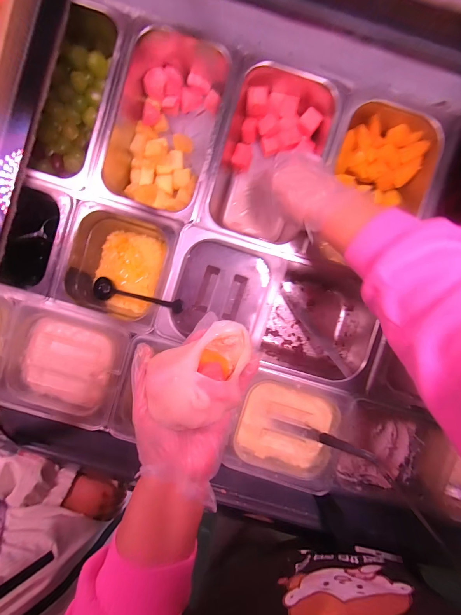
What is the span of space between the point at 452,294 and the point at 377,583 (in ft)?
0.796

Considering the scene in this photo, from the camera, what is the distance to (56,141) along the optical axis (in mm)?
482

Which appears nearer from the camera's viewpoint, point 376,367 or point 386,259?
point 386,259

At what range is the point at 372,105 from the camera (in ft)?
1.478

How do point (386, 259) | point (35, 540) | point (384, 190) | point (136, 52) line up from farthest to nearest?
point (384, 190)
point (136, 52)
point (35, 540)
point (386, 259)

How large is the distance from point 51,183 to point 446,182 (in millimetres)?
574

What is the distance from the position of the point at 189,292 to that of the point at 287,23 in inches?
16.03

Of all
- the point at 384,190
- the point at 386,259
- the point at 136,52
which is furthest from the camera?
the point at 384,190

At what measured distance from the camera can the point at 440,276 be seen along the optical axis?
0.772ft

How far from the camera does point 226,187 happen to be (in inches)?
20.53

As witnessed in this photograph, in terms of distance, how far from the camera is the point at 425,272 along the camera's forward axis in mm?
243

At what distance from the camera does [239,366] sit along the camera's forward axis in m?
0.291

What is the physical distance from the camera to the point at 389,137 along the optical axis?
1.526 ft

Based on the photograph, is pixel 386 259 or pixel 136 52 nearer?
pixel 386 259

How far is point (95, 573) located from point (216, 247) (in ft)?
1.272

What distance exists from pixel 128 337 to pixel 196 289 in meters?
0.125

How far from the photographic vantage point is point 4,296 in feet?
1.393

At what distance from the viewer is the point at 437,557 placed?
16.77 inches

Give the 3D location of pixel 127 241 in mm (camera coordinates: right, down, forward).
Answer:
(-182, -116, 519)

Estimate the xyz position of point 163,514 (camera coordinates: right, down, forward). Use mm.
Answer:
(-61, 188, 267)

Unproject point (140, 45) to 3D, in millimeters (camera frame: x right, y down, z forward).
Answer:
(-130, -378, 425)

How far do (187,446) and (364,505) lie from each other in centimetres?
35.4
